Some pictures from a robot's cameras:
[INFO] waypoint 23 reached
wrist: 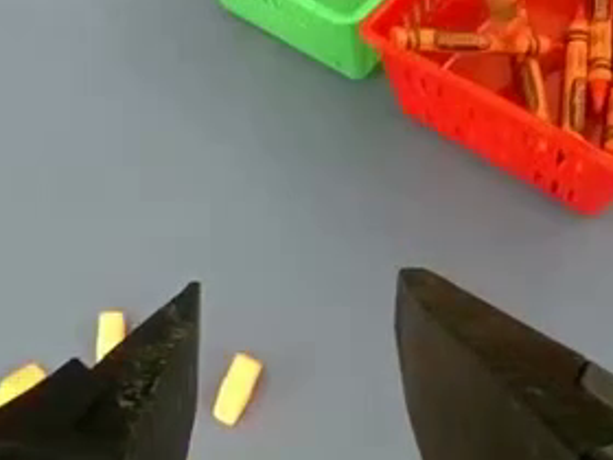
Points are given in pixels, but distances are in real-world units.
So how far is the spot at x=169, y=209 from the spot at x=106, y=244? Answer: around 0.031 metres
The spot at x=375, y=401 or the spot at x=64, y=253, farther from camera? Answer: the spot at x=64, y=253
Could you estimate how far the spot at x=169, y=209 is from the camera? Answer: around 0.304 metres
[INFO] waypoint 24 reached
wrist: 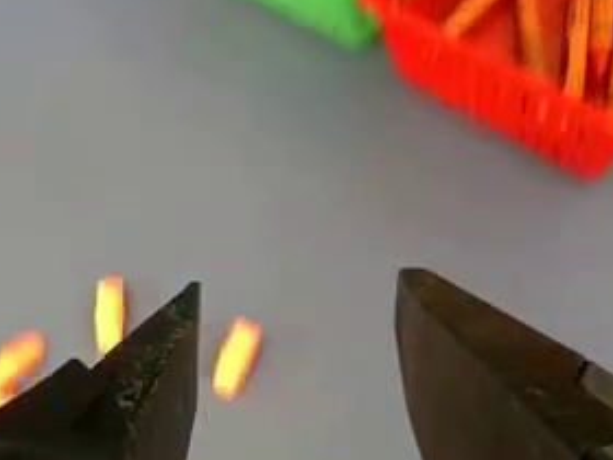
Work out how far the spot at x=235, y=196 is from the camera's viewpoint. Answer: around 0.294 metres
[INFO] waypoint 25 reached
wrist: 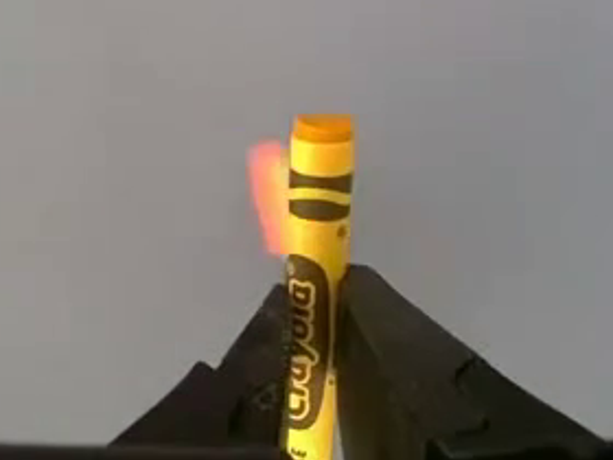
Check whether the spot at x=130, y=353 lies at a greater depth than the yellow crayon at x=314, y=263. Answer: yes
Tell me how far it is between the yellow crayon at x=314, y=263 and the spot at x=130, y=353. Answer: around 0.094 metres
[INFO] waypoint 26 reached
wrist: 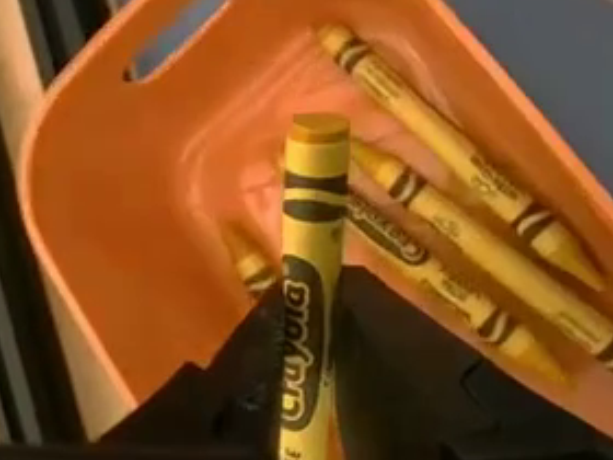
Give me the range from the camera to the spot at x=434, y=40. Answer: around 0.167 metres
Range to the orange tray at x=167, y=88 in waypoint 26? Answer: around 0.179 metres
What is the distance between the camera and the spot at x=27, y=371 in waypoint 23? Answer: around 0.272 metres
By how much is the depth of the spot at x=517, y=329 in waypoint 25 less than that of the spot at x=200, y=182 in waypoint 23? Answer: 0.142 metres
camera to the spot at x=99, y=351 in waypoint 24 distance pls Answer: around 0.269 metres
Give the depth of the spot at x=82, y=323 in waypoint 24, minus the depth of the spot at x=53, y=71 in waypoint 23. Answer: -0.073 metres
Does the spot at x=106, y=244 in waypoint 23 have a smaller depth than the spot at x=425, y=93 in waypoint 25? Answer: no
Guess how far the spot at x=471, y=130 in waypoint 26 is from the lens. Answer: around 0.181 metres
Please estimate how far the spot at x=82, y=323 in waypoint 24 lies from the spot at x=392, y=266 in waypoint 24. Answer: around 0.123 metres
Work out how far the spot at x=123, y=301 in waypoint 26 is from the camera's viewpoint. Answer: around 0.174 metres
